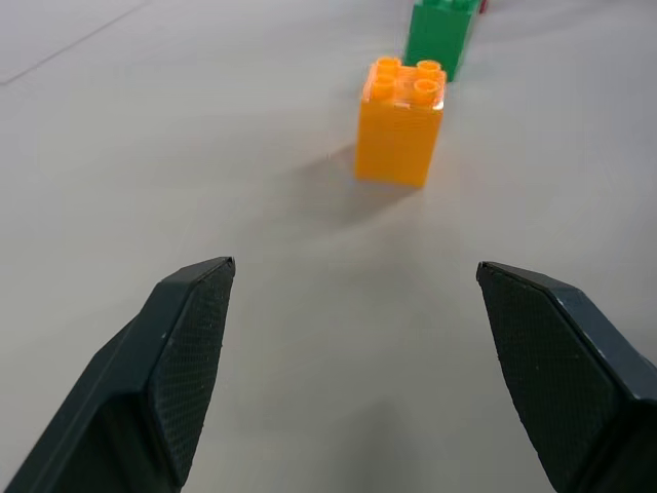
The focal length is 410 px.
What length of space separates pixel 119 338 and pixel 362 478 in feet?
0.221

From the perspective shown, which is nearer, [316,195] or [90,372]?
[90,372]

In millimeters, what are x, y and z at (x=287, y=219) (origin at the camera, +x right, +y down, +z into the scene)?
(-17, -12, 166)

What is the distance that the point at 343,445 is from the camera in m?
0.103

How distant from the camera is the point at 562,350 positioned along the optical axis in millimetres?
68

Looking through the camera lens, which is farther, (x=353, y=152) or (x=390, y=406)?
(x=353, y=152)

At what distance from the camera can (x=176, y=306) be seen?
0.226 feet

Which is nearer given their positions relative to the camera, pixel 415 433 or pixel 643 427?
pixel 643 427

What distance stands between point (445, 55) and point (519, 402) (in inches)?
7.96

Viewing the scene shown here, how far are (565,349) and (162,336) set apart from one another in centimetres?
6.6

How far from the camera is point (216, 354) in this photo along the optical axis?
3.31 inches

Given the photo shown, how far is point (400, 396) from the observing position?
0.364 ft

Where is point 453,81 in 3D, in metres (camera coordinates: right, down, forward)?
(0.072, -0.096, 0.231)

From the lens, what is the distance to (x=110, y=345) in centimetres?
6.3

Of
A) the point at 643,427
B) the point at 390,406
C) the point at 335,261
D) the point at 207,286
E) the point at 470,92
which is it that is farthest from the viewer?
the point at 470,92

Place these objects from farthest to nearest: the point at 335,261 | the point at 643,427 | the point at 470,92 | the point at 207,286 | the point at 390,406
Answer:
the point at 470,92, the point at 335,261, the point at 390,406, the point at 207,286, the point at 643,427

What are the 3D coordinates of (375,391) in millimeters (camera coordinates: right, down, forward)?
(13, 40, 113)

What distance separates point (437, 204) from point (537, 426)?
0.360ft

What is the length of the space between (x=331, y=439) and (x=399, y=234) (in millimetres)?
83

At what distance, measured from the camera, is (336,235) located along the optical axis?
16.0 centimetres

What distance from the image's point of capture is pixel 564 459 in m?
0.067

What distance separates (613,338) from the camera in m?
0.064

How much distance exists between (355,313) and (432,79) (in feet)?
0.333
